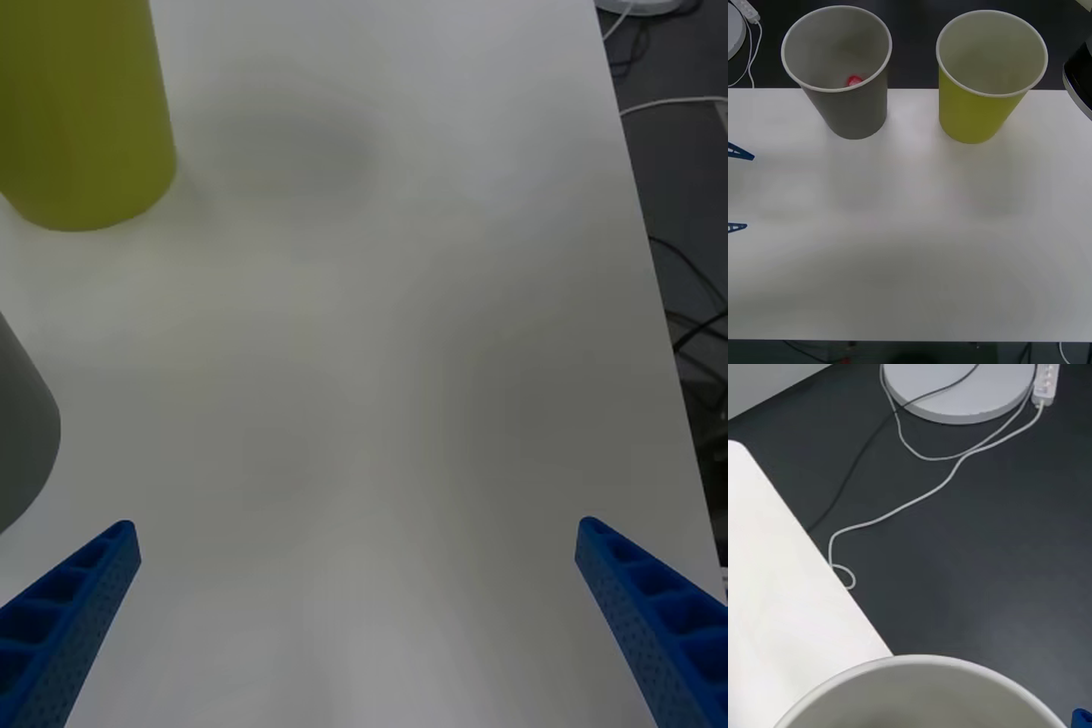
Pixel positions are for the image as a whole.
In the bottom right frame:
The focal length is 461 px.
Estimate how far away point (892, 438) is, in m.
1.627
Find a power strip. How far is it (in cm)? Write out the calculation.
Location: (1046, 369)
Endpoints: (1036, 371), (1058, 374)
Apparent span = sqrt((1058 - 1036)**2 + (374 - 371)**2) = 22 px
Real span ~ 8.0 cm
Depth = focal length * real span / apparent span = 461 * 8.0 / 22 = 167.6 cm
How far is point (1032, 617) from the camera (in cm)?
129.3
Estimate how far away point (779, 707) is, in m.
0.508
